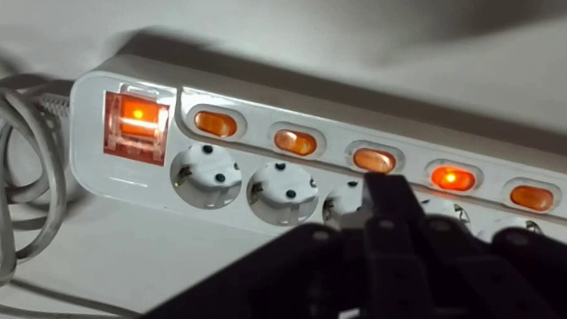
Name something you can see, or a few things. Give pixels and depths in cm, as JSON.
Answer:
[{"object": "red switch", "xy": [136, 125], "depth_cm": 24.8}]

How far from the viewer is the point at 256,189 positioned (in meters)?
0.272

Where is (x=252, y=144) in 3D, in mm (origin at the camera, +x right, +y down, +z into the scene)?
(-16, -8, 248)

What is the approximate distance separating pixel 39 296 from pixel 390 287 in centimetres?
34.4

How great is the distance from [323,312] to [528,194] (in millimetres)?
167

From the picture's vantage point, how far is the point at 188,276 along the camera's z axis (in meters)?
0.337

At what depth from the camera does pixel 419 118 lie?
26.6 centimetres

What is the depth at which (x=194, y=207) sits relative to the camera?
0.264m

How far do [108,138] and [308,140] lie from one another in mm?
105

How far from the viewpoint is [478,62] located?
0.819 ft

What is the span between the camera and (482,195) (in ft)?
0.805

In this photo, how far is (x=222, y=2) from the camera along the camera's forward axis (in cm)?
25.2

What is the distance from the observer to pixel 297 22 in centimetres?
25.2

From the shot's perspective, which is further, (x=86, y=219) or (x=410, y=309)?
(x=86, y=219)

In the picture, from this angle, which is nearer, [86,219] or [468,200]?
[468,200]

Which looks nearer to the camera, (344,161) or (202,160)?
(344,161)

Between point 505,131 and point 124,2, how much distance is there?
0.223 meters

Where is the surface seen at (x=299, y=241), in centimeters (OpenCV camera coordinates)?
(0.4, 2.0, 11.8)
